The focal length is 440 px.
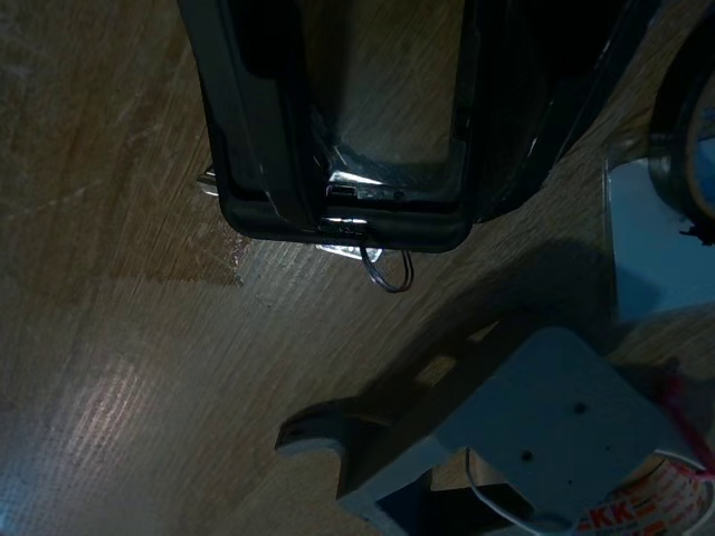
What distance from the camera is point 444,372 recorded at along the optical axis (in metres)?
0.157

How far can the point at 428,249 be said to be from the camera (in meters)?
0.117

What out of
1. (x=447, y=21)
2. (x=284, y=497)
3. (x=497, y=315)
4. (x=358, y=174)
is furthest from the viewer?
(x=284, y=497)

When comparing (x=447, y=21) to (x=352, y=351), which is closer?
(x=447, y=21)

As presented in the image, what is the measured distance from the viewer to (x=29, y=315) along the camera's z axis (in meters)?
0.150

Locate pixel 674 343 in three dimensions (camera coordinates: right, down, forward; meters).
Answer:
(0.105, 0.022, 0.144)

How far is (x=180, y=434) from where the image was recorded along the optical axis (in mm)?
185

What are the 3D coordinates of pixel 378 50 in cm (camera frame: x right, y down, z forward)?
(0.4, -5.1, 9.9)

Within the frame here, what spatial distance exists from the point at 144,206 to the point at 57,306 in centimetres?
5.6

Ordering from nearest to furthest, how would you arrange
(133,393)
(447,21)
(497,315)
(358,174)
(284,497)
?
(447,21) → (358,174) → (497,315) → (133,393) → (284,497)

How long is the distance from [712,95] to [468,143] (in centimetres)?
6.0

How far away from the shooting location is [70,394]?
0.570 feet

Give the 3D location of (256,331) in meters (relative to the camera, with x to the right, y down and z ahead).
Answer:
(-0.035, 0.019, 0.150)

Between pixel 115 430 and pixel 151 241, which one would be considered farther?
pixel 115 430

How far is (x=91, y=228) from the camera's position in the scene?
13.0cm

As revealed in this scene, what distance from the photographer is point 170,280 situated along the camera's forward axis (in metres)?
0.140

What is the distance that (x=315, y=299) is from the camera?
0.142 m

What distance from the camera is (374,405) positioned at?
0.169m

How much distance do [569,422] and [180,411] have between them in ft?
0.466

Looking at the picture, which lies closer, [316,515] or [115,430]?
[115,430]

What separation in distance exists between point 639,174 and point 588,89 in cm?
6.5

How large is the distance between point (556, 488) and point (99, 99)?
0.512 ft

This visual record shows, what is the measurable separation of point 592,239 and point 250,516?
0.205m
